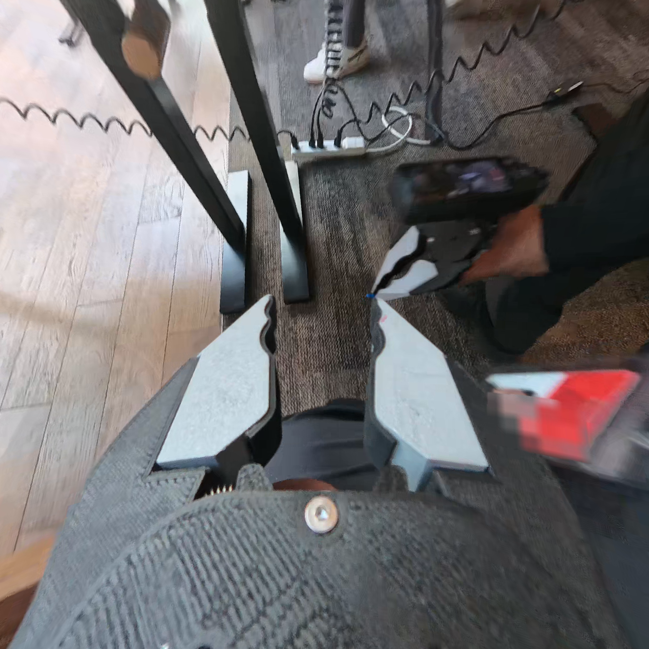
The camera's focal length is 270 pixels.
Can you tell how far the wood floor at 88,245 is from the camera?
974 millimetres
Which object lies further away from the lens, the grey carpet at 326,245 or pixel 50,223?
pixel 50,223
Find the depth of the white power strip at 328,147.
961 millimetres
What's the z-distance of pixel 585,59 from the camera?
1023 millimetres
